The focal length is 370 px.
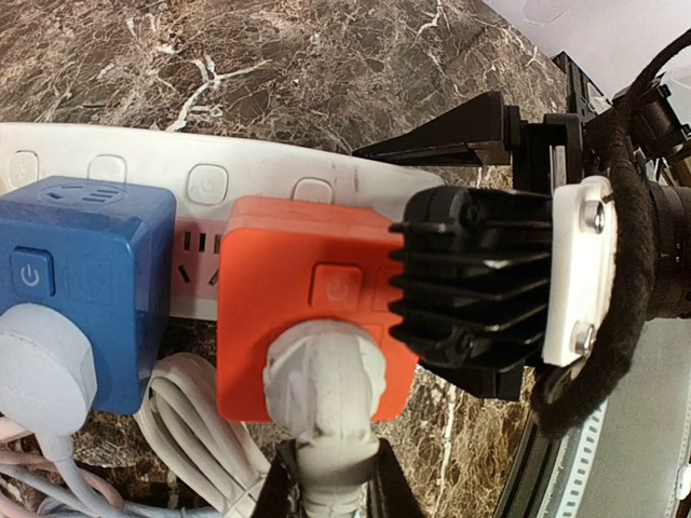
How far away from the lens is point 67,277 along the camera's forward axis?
0.253 ft

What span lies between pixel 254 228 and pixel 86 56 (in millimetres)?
233

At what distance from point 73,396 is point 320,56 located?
10.97 inches

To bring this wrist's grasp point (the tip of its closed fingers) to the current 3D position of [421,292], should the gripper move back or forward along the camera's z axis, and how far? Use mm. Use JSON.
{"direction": "back", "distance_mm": 27}

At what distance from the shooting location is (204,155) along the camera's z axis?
13.2 centimetres

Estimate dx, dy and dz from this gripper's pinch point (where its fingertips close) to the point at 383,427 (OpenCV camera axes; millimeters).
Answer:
(26, 47, 116)

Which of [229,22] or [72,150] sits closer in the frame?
[72,150]

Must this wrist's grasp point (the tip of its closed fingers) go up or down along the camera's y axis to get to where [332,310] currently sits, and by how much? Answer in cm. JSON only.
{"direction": "up", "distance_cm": 4.1}

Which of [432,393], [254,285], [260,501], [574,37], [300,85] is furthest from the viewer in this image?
[574,37]

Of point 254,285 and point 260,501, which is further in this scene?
point 254,285

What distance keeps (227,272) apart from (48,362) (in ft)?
0.171

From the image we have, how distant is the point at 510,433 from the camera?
0.794 ft

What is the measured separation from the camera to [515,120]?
12.7 cm

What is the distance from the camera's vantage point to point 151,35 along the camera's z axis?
21.5 centimetres

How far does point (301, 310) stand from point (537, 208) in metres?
0.060

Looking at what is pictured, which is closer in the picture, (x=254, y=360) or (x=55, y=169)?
(x=254, y=360)

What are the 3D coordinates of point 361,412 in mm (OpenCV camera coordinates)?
(6, 34, 79)

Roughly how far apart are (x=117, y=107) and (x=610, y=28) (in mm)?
681

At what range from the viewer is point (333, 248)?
9.2 centimetres

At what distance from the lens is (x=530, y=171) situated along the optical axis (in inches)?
5.07

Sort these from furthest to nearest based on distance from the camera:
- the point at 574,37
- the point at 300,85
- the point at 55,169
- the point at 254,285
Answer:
the point at 574,37, the point at 300,85, the point at 55,169, the point at 254,285

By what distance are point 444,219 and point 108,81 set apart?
0.806 ft

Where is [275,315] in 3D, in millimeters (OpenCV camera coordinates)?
(-15, 14, 93)

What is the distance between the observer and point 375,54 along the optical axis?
0.944 feet

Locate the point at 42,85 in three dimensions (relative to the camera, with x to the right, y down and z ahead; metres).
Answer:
(-0.199, -0.119, 0.177)

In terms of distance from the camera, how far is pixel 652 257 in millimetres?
41

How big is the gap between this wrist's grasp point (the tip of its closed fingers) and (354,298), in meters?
0.044
